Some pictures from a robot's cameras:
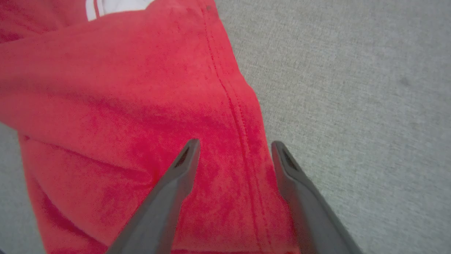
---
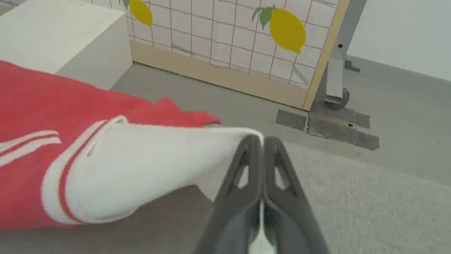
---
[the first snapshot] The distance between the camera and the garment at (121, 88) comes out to 12.7 centimeters.
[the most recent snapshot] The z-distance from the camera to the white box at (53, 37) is 69.1 centimeters.
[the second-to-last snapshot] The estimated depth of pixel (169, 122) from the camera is 12.0 centimeters.
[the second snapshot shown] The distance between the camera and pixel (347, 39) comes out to 82.8 centimeters.
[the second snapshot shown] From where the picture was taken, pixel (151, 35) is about 80.1 centimeters away.
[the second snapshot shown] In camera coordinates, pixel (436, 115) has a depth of 85.3 centimeters.
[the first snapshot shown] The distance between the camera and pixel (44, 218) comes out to 10.8 centimeters.
